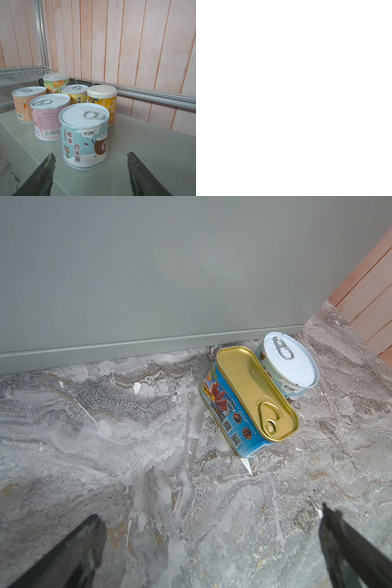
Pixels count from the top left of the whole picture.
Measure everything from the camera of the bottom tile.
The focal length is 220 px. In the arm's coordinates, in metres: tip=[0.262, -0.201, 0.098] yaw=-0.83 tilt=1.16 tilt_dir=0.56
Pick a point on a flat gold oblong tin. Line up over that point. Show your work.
Flat gold oblong tin: pixel (256, 393)
Going straight down, the gripper lands at: (160, 548)
Offset right in the image ≈ 0.067 m
Offset up in the image ≈ 0.118 m
Image right, in the arm's axes = (cos(yaw), sin(yaw)) = (cos(-0.83), sin(-0.83)) = (0.675, -0.738)
Image up, in the arm's axes = (-sin(yaw), cos(yaw)) = (0.738, 0.675)
Move = offset right × image right + offset up × image up = 0.067 × (0.675, -0.738) + 0.118 × (0.738, 0.675) = (0.132, 0.030) m
New position = tip + move = (0.262, -0.201) + (0.132, 0.030) = (0.394, -0.171) m
Distance to move = √(0.132² + 0.030²) = 0.135 m
Lined up before the move (within 0.02 m)? 0.135 ≥ 0.02, so no
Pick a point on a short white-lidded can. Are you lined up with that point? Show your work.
Short white-lidded can: pixel (289, 362)
Going straight down, the gripper lands at: (160, 548)
Offset right in the image ≈ 0.110 m
Offset up in the image ≈ 0.163 m
Image right, in the arm's axes = (cos(yaw), sin(yaw)) = (cos(-0.83), sin(-0.83)) = (0.675, -0.738)
Image up, in the arm's axes = (-sin(yaw), cos(yaw)) = (0.738, 0.675)
Move = offset right × image right + offset up × image up = 0.110 × (0.675, -0.738) + 0.163 × (0.738, 0.675) = (0.195, 0.029) m
New position = tip + move = (0.262, -0.201) + (0.195, 0.029) = (0.457, -0.172) m
Distance to move = √(0.195² + 0.029²) = 0.197 m
Lined up (within 0.02 m)? 0.197 ≥ 0.02, so no
